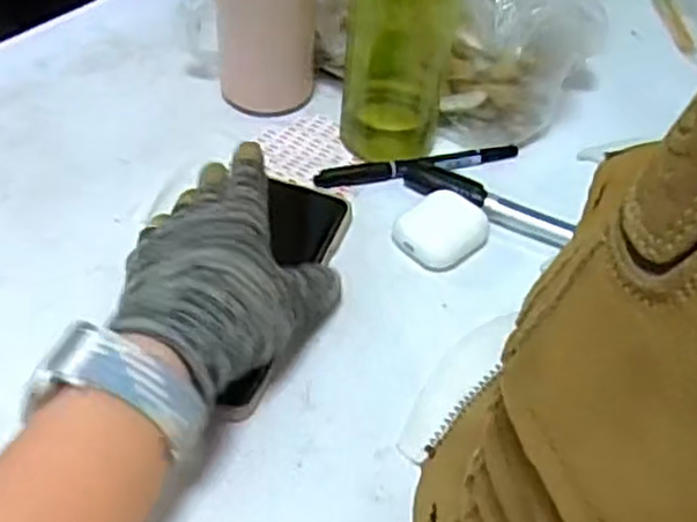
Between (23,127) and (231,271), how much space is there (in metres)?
0.258

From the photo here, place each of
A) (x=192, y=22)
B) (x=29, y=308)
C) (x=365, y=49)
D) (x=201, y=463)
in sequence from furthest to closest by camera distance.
(x=192, y=22) > (x=365, y=49) > (x=29, y=308) > (x=201, y=463)

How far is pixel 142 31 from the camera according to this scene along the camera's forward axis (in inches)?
25.29

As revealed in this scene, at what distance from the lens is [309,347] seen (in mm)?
443

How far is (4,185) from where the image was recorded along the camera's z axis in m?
0.520

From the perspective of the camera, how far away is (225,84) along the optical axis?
583 mm

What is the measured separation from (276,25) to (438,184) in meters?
0.149

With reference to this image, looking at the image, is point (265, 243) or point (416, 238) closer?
point (265, 243)

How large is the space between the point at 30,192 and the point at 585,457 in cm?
42.8

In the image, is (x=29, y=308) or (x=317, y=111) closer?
(x=29, y=308)

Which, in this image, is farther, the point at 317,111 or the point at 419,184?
the point at 317,111

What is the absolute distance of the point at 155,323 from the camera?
34.4 centimetres

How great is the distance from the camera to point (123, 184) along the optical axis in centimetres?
52.6

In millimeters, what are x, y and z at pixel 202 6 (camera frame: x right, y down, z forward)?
(-98, -171, 566)

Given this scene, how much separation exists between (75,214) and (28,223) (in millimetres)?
27

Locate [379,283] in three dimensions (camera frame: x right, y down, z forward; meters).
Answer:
(0.018, 0.013, 0.473)

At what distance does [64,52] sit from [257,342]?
35.3 cm

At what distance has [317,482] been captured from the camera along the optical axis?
38.8 centimetres

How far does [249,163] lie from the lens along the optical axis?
1.554 ft

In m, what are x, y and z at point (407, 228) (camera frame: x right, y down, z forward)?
(0.035, -0.020, 0.494)

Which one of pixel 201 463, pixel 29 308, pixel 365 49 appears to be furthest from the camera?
pixel 365 49

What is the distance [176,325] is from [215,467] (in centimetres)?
8.5

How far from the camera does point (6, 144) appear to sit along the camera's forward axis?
0.543 meters
